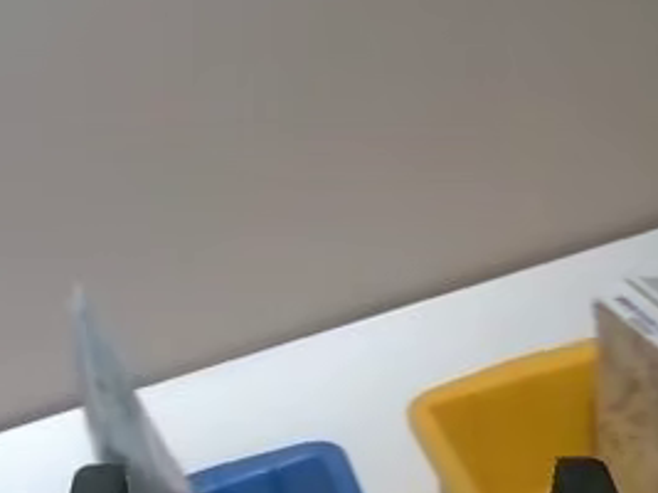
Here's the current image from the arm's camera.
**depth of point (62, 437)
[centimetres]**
57.8 cm

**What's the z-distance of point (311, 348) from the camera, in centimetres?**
61.1 cm

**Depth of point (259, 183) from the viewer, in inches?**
22.5 in

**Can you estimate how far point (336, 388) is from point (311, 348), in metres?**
0.050 m

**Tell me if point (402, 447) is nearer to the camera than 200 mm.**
no

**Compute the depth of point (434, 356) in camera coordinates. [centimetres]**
57.7 cm

